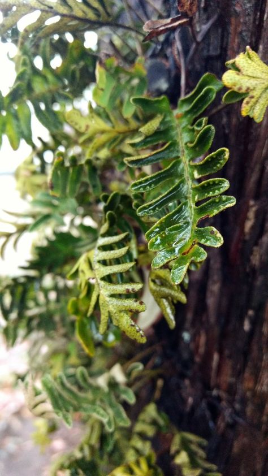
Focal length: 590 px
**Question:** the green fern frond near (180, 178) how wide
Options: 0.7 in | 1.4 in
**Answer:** 1.4 in

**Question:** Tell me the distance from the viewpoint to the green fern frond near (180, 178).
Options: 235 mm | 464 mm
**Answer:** 235 mm

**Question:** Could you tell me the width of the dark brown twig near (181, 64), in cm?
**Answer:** 0.2 cm

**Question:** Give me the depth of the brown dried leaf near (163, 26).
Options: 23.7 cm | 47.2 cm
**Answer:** 23.7 cm

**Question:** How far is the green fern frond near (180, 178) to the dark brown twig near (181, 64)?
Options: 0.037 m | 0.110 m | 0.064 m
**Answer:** 0.064 m

